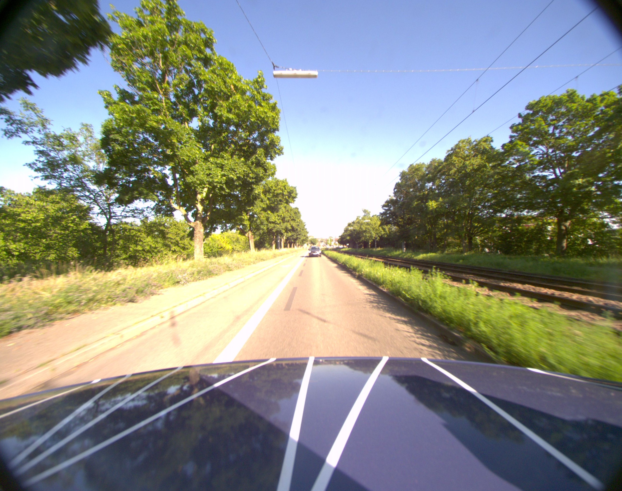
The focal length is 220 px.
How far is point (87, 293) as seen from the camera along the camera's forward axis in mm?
5517

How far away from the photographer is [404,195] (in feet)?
112

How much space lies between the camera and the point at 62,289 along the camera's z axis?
578cm

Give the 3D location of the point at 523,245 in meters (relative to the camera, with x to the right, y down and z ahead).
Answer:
(25.60, -0.30, 26.46)

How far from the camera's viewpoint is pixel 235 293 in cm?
829

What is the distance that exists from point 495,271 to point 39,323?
55.1 feet

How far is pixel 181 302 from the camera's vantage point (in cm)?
653

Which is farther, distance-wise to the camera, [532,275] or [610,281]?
[532,275]

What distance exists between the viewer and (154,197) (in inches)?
449

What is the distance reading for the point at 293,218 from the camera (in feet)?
115

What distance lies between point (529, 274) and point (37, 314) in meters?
16.3

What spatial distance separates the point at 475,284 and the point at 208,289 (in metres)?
10.1

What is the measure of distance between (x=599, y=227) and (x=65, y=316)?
41474mm

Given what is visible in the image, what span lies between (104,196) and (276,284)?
13.3m

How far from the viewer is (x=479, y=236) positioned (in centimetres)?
3721

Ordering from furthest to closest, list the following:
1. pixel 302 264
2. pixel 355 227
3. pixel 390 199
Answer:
pixel 355 227 > pixel 390 199 > pixel 302 264

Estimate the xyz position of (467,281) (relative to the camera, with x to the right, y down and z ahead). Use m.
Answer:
(6.58, 1.41, 9.26)

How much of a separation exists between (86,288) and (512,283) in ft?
47.2

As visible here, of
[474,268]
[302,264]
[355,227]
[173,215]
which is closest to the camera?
[474,268]

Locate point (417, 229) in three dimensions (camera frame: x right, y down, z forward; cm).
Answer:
(1658, -283, 3427)

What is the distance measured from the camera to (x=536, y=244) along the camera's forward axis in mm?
25247

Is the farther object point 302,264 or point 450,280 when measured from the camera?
point 302,264

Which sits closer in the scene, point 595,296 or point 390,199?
point 595,296
